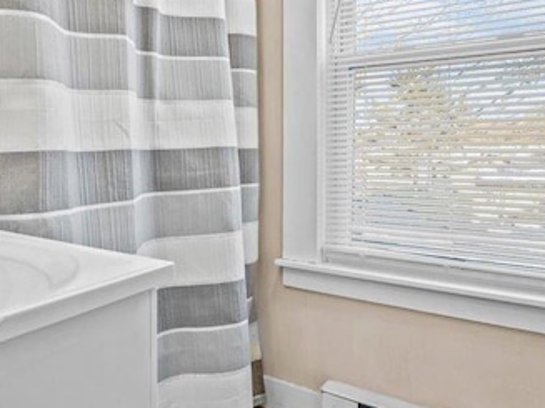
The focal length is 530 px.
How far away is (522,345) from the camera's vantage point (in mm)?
1539

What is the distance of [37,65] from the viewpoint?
0.97 m

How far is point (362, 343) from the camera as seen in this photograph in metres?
1.73

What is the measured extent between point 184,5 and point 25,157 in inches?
28.3

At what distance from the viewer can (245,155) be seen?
176 cm

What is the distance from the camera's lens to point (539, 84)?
1.48 m

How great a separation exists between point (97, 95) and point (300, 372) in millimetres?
1154

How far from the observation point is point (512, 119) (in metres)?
1.50

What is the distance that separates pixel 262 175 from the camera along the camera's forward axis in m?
1.87

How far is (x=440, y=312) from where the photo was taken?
5.27 feet

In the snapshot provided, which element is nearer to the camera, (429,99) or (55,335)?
(55,335)

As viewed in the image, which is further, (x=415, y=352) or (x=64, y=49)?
(x=415, y=352)

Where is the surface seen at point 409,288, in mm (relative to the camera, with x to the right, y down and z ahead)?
(379, 235, 1636)

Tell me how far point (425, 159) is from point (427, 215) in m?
0.16

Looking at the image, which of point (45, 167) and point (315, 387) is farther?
point (315, 387)

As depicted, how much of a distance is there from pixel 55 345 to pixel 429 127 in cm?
133

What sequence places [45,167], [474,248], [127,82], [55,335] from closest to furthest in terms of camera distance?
[55,335], [45,167], [127,82], [474,248]

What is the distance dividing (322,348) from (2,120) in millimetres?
1244

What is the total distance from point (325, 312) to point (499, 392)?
494mm

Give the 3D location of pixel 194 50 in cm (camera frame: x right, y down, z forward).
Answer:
(-23, -45, 148)

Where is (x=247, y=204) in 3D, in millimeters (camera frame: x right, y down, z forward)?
(-91, -4, 1781)

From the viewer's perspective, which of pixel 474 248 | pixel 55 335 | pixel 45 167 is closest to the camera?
pixel 55 335

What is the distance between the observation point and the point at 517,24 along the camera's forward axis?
1477mm
